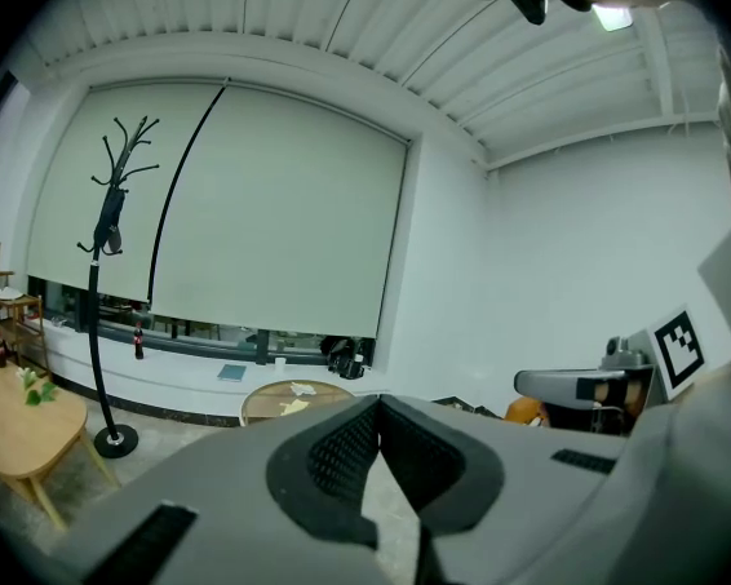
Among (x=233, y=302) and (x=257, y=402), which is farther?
(x=233, y=302)

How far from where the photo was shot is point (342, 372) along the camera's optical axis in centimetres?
139.6

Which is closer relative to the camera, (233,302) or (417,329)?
(233,302)

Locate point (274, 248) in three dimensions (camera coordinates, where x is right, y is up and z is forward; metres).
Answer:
(-0.636, 0.309, 1.299)

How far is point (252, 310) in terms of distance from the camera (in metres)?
1.26

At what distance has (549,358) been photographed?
1189 mm

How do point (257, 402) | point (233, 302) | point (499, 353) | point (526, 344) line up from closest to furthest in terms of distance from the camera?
point (257, 402), point (233, 302), point (526, 344), point (499, 353)

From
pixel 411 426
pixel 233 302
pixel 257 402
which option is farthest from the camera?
pixel 233 302

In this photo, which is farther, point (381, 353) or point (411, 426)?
point (381, 353)

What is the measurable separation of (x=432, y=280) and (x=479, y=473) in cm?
165.3

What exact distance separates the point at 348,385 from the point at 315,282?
78.5 cm

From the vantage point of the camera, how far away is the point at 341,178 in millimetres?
1449

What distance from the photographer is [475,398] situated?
1.70 meters

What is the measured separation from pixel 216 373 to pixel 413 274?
5.171ft

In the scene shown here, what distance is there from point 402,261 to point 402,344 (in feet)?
2.18

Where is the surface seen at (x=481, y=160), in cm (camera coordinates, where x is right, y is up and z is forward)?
(126.8, 150.8, 175.8)

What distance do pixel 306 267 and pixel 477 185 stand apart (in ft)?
6.52

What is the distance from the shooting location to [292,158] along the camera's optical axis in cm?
129.0

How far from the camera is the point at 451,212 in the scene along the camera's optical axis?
1665 millimetres

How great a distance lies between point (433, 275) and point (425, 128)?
142.0cm

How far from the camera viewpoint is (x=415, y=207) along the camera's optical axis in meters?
1.50

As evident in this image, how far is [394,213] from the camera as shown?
1.65 m

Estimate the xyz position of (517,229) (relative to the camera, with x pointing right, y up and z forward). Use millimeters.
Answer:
(1514, 661, 1604)
